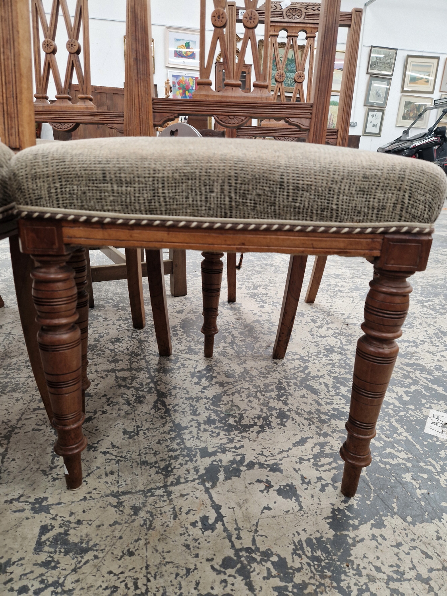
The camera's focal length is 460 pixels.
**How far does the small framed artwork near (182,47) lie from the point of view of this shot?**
The small framed artwork near (182,47) lies at roughly 16.1 ft from the camera.

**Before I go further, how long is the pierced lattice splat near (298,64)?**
In real life, the pierced lattice splat near (298,64) is about 1.1 ft long.

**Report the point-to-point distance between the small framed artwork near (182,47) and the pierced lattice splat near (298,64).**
The distance from the small framed artwork near (182,47) to the pierced lattice splat near (298,64) is 11.4 ft.

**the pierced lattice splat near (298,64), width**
The pierced lattice splat near (298,64) has a width of 0.6 ft.

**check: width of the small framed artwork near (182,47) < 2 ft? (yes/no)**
Yes

